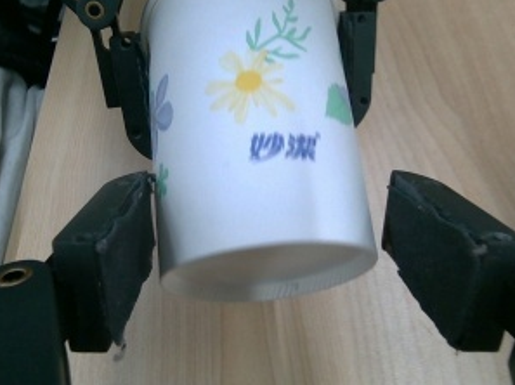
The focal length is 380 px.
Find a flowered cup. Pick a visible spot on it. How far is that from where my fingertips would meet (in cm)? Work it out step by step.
Where the fingertips would meet: pixel (268, 198), depth ≈ 11.2 cm
Flowered cup: pixel (266, 228), depth ≈ 6.8 cm
Ahead = object depth − fingertip depth = 6.8 − 11.2 = -4.4 cm
Right of the fingertips ≈ -0.4 cm
Down from the fingertips ≈ 0.3 cm
Straight-line distance = √(ahead² + right² + down²) = √((-4.4)² + (-0.4)² + 0.3²) = 4.4 cm
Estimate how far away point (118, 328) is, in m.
0.071
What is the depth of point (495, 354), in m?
0.154
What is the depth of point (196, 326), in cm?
17.3
